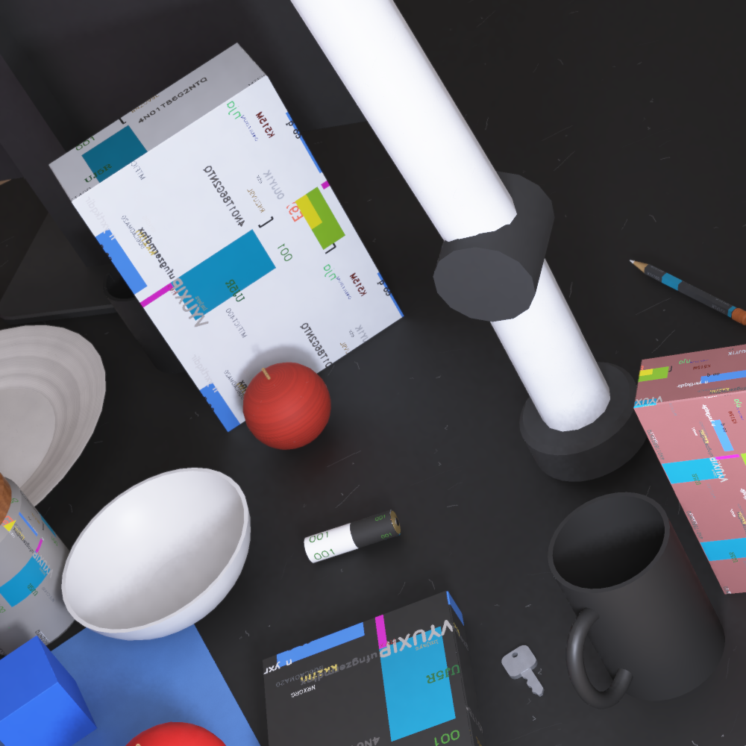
| depth to the spot at pixel (444, 245) (cm) | 126 |
| range the spot at pixel (221, 330) to the key at (523, 667) (cm) | 38 |
| camera range to the spot at pixel (204, 594) (cm) | 137 |
| the spot at pixel (292, 222) distance from the box at (227, 231) (cm) | 5 |
| the box at (227, 231) farther than the key at (523, 667) by (cm) | 20 |
